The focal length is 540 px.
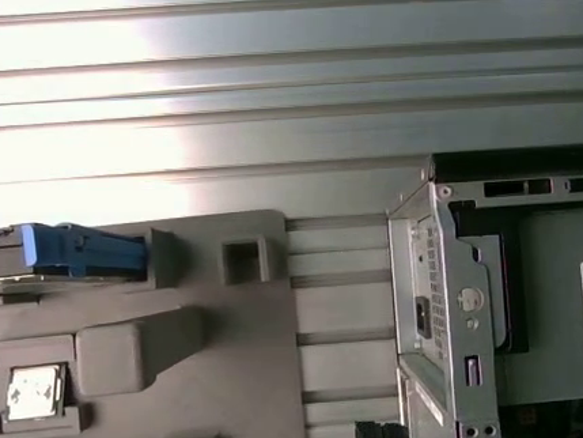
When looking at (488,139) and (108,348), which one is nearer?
(108,348)

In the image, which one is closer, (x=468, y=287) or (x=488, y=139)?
(x=468, y=287)

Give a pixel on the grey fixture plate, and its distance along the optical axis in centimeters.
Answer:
(132, 358), 23.2 centimeters

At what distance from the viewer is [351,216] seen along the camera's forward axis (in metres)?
0.376

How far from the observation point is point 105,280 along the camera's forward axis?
314mm

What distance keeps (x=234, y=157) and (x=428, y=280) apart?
0.164 metres

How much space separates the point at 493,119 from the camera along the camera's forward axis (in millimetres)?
374

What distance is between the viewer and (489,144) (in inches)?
14.65

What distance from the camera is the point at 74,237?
248mm

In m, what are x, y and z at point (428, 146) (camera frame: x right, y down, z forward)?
(0.098, -0.052, 0.376)

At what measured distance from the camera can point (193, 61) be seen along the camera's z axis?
0.395 m

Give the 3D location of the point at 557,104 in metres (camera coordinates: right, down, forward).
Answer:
(0.192, -0.083, 0.371)

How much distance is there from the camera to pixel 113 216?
0.389 meters

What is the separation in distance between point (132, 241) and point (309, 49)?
18.2 centimetres

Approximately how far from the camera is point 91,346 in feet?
0.766

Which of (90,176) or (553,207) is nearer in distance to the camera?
(553,207)

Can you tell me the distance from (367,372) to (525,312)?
0.185m

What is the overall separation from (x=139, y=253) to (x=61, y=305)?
0.090 metres
